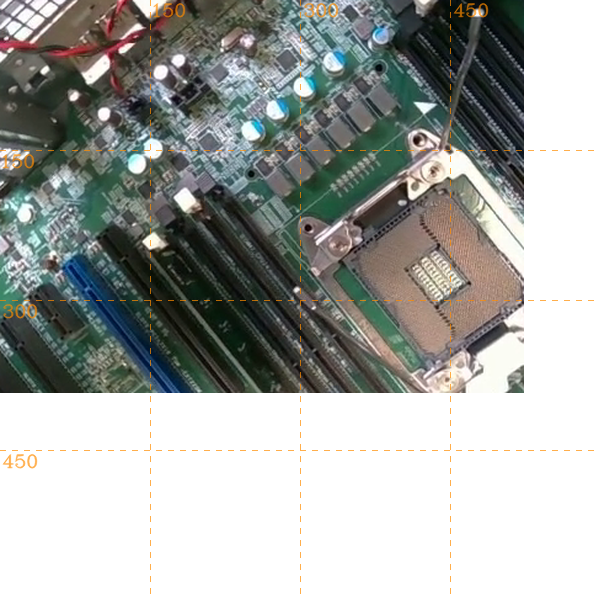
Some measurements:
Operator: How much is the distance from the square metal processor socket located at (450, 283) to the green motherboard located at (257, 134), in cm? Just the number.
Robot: 9.9
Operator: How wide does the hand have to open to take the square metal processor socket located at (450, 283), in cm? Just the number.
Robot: 4.9
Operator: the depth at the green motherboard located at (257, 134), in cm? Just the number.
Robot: 19.3
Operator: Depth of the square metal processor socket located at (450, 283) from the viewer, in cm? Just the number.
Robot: 19.7
